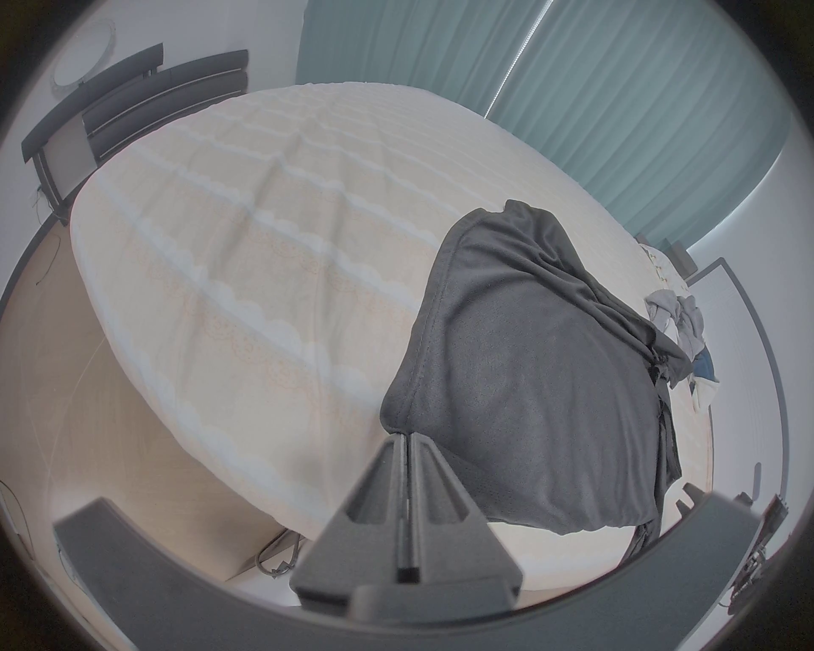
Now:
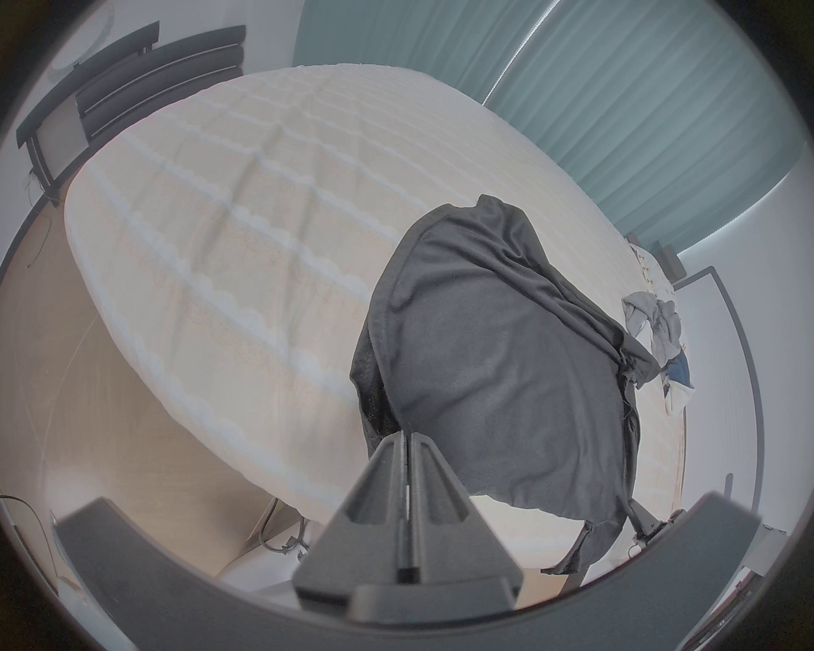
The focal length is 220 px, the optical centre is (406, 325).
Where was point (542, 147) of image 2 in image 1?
[545, 155]
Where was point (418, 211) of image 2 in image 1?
[451, 216]
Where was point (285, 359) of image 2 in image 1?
[326, 379]
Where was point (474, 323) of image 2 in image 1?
[525, 330]
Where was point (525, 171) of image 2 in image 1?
[537, 178]
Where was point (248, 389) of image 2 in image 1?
[282, 418]
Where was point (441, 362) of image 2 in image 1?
[500, 373]
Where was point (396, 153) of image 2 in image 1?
[418, 161]
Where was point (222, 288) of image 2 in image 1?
[246, 298]
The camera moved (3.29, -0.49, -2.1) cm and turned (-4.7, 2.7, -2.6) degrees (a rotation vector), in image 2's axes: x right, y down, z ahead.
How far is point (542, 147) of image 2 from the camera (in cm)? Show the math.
In image 1: (545, 155)
Lens distortion: too large to triangulate
Depth by eye ≈ 100.2 cm
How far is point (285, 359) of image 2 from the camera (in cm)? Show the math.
In image 1: (326, 379)
Lens distortion: too large to triangulate
Depth by eye ≈ 14.5 cm
